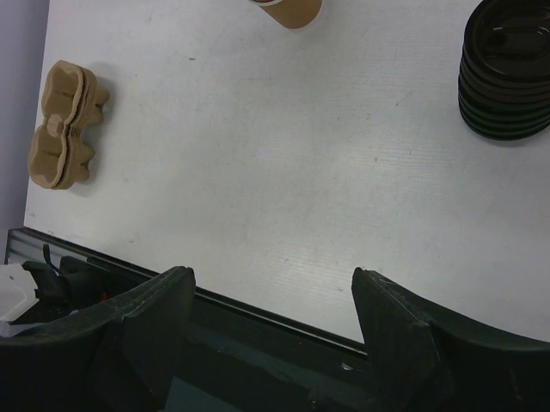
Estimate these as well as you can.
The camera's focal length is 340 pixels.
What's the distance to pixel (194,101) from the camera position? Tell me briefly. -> Looks like 52.3 centimetres.
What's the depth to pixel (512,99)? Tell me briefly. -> Depth: 27.2 centimetres.
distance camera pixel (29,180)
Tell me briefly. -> I'd estimate 70.7 centimetres.
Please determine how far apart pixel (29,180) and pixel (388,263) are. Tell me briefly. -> About 73.0 centimetres.
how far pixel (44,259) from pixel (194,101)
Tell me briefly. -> roughly 42.7 centimetres
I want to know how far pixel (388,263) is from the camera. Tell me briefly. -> 40.0 centimetres.
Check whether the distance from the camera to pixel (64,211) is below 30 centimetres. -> no
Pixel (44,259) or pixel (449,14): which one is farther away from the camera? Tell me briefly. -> Pixel (44,259) is farther.
